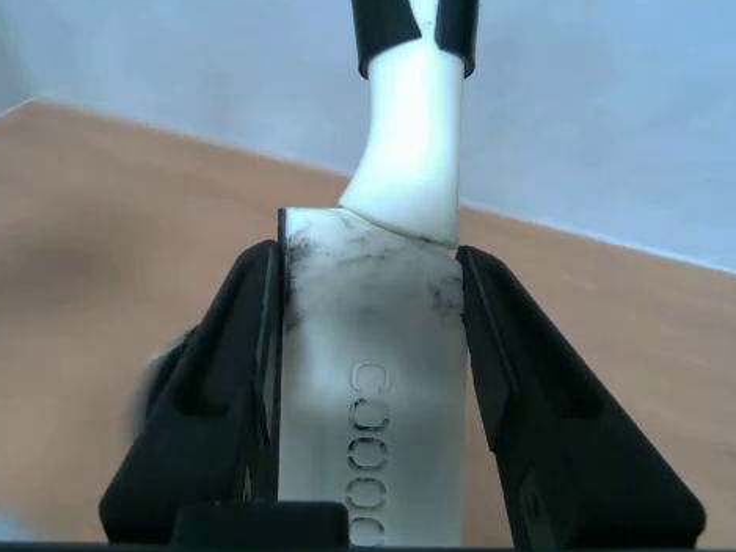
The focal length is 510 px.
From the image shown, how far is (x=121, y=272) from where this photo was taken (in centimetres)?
66.1

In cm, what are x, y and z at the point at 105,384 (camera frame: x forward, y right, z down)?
(53.0, -28.1, 11.7)

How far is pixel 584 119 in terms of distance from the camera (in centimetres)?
59.9

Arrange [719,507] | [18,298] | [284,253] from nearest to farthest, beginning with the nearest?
[284,253] → [719,507] → [18,298]

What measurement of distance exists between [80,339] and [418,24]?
582 mm

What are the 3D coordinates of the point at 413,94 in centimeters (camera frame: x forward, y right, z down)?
(14.0, 1.2, -4.9)

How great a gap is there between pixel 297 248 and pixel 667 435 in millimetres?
477

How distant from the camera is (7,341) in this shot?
0.581 m

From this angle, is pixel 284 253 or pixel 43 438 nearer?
pixel 284 253

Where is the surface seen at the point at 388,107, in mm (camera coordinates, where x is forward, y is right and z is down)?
(142, 5, -47)

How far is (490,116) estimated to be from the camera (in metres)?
0.644

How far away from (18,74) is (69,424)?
0.802 metres

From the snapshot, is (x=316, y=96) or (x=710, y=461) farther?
(x=316, y=96)

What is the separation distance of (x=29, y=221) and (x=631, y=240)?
2.814 ft

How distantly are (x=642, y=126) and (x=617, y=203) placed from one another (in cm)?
10.3

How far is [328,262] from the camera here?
13.3cm

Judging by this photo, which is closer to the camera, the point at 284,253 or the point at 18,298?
the point at 284,253

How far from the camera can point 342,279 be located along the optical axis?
0.130 m

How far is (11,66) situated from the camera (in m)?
0.931

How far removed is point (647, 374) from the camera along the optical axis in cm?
53.1

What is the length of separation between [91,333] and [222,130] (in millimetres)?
440

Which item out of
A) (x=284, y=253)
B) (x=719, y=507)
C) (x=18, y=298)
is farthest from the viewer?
(x=18, y=298)

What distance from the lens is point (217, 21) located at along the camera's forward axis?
72.8cm
